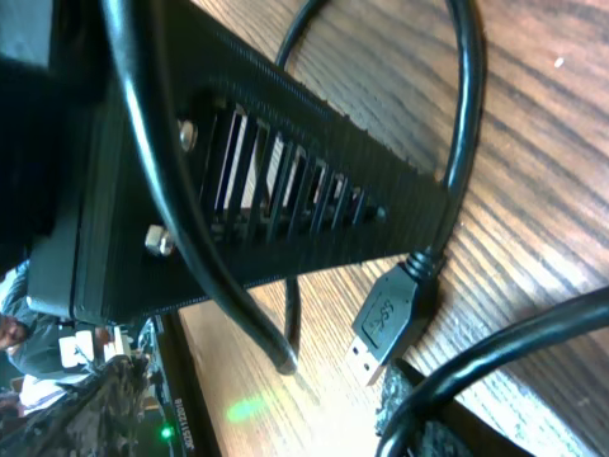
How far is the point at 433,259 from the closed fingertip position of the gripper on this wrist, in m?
0.05

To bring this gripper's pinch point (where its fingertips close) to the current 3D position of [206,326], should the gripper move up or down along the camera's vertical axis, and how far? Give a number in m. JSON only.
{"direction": "down", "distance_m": 0.040}

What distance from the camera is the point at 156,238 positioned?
78 mm

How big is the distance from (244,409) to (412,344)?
166mm

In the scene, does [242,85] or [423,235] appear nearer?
[242,85]

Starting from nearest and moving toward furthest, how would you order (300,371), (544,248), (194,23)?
1. (194,23)
2. (544,248)
3. (300,371)

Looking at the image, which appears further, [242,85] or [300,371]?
[300,371]

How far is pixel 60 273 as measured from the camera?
76 mm

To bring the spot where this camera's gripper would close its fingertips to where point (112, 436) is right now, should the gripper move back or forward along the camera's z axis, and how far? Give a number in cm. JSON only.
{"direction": "back", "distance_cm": 2.2}

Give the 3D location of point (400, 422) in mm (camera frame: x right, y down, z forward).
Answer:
(19, 39, 84)

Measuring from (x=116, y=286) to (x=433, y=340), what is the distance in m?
0.08

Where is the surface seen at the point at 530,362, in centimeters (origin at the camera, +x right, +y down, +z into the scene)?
(4.9, 2.9, 9.4)

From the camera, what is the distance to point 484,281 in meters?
0.10

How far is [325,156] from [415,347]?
0.07 m

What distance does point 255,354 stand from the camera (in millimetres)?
228

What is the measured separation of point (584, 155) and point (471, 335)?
1.92 inches

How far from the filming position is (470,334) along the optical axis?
106 mm

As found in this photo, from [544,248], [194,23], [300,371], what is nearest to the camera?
[194,23]

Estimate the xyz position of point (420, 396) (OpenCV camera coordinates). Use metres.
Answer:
(0.021, 0.030, 0.076)

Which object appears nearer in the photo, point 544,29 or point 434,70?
point 544,29

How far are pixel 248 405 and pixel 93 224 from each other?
203 mm

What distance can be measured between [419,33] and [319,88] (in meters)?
0.05

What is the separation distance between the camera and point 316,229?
0.306 ft

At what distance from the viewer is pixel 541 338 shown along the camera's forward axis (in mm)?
76

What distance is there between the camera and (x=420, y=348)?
0.12 m

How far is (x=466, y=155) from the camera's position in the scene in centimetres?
9.9

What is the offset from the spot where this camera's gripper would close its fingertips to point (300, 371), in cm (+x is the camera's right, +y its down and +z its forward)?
(0.7, 3.0, 9.1)
